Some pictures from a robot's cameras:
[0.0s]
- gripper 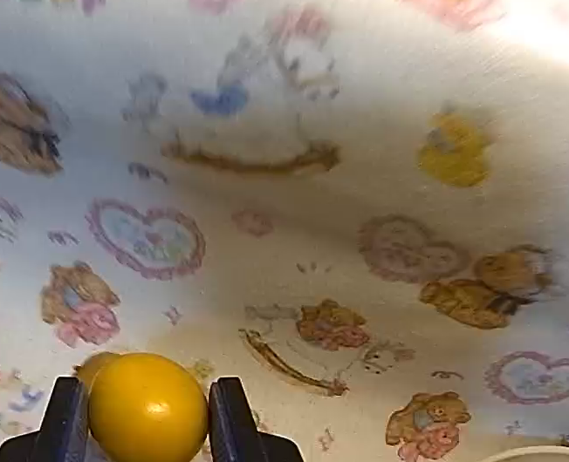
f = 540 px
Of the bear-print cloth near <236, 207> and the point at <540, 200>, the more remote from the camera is the bear-print cloth near <236, 207>.
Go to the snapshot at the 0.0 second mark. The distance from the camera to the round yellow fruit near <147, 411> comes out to 12.0 cm.
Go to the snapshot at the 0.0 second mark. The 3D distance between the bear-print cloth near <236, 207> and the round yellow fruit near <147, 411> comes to 5.5 cm.
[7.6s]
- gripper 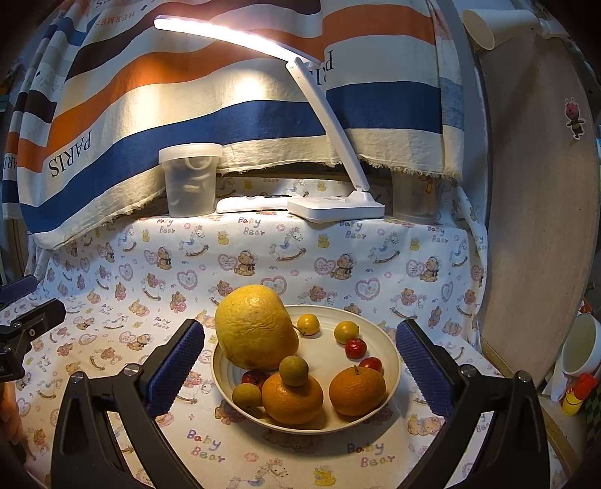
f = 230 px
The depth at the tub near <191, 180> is 29.2 cm.
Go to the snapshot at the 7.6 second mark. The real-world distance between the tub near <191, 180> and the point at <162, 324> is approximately 21.3 cm.
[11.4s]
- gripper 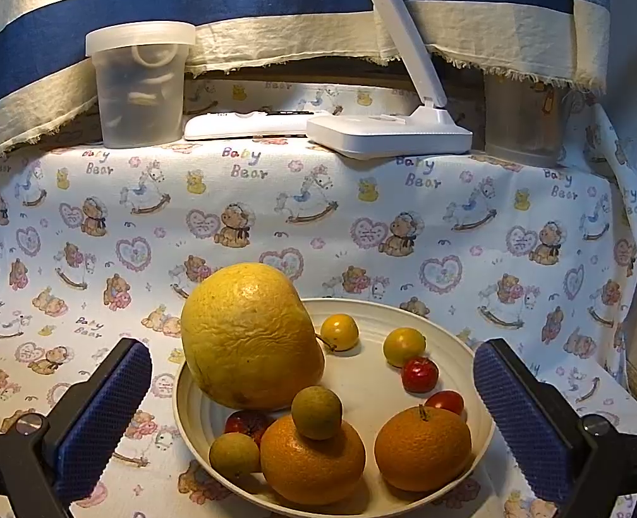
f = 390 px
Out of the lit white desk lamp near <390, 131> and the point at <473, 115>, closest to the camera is the lit white desk lamp near <390, 131>.
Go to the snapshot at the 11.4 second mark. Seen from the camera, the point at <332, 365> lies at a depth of 26.9 cm.
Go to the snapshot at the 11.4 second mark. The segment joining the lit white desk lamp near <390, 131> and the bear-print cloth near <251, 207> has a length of 12.0 cm.
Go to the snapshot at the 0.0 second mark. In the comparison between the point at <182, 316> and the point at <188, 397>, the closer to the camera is the point at <188, 397>.
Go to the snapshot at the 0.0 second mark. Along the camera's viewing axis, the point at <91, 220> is 15.0 cm out.
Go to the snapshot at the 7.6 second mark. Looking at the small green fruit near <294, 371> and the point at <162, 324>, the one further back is the point at <162, 324>.
